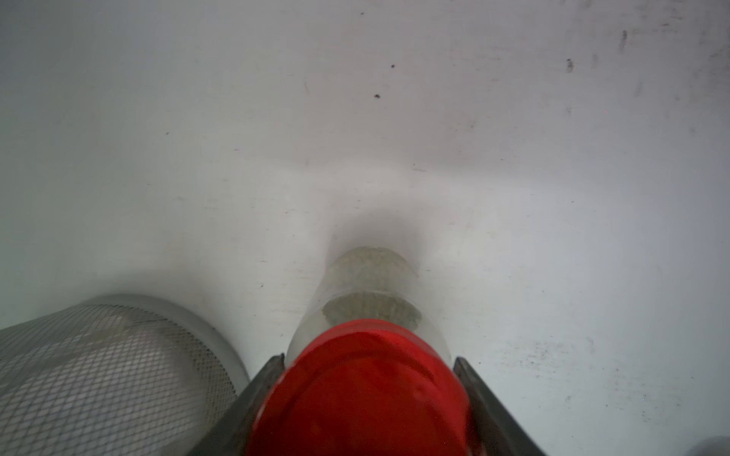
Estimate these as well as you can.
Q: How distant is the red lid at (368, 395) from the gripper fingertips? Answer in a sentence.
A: I'd put it at 35 millimetres.
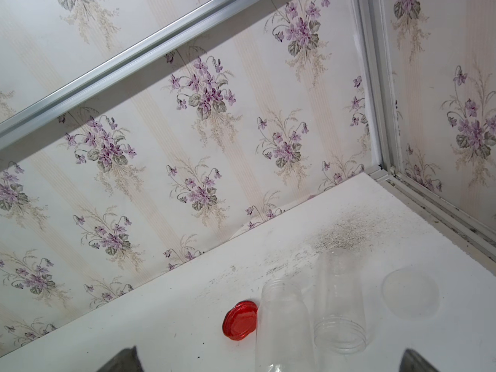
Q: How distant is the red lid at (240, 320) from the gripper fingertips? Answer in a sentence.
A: I'd put it at 357 millimetres.
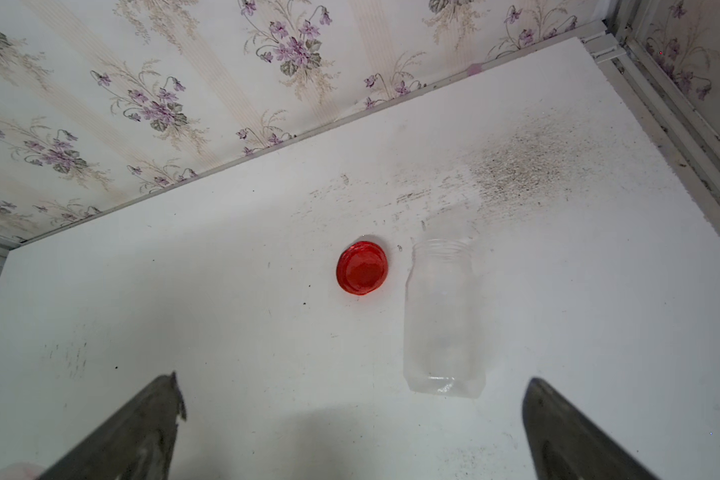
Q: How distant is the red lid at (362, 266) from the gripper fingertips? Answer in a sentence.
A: I'd put it at 332 millimetres.
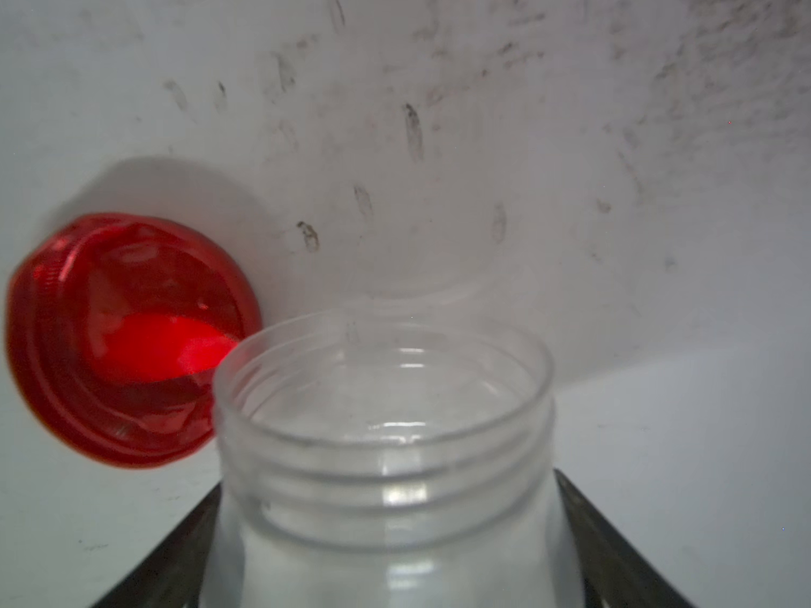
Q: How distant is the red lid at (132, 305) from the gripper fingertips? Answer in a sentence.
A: I'd put it at 88 millimetres.
